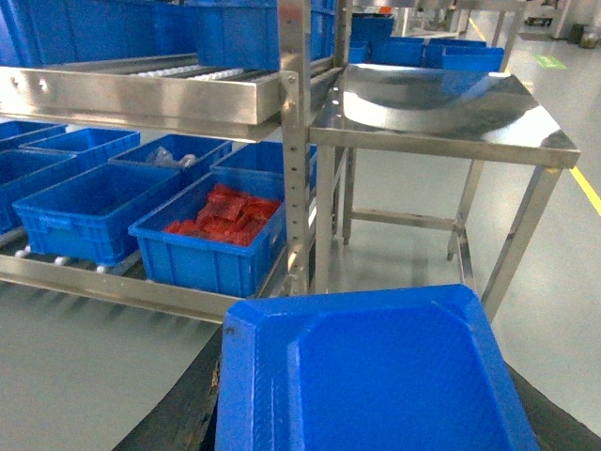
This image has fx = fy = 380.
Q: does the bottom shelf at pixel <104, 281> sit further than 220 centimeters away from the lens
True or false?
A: False
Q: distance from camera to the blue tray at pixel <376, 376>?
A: 6.4 centimeters
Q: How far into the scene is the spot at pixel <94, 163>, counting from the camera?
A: 162.0 centimeters
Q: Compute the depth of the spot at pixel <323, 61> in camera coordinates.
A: 119.9 centimeters
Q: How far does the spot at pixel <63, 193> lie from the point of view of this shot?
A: 125.4 centimeters
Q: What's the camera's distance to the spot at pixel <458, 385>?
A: 6.3 centimeters
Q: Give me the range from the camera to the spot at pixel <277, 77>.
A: 73.6 centimeters
